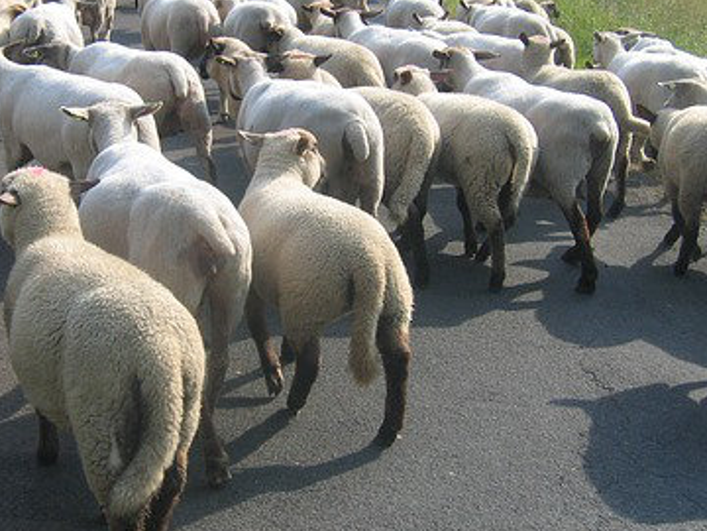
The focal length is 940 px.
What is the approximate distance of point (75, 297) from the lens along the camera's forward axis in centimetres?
388

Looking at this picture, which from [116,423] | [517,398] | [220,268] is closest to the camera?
[116,423]

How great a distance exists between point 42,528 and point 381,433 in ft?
6.08

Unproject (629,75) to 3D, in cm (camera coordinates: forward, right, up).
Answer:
(1020, 294, 203)

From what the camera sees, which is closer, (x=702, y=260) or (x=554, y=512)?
(x=554, y=512)

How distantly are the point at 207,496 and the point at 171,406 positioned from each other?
122 cm

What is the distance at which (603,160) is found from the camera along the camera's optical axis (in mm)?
7749

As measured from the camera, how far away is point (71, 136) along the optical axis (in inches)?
279

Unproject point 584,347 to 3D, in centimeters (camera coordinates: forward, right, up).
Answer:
(658, 155, -54)

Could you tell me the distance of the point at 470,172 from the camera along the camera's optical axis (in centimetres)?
727

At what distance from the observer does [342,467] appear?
16.5 feet

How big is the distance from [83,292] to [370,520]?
1.78 metres

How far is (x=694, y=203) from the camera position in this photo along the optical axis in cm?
756

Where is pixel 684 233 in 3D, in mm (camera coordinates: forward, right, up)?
(7776, 2630, 273)

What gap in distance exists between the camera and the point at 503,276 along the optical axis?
292 inches

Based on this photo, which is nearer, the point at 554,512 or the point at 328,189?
the point at 554,512

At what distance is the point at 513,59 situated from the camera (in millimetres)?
10478

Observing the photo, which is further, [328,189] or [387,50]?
[387,50]

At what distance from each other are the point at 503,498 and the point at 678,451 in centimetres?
116

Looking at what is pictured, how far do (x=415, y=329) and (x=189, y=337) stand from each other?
121 inches

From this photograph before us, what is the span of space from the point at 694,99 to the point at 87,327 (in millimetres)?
6962

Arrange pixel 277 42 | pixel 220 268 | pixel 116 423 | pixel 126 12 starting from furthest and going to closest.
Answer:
pixel 126 12 → pixel 277 42 → pixel 220 268 → pixel 116 423

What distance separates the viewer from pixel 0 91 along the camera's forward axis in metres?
7.89
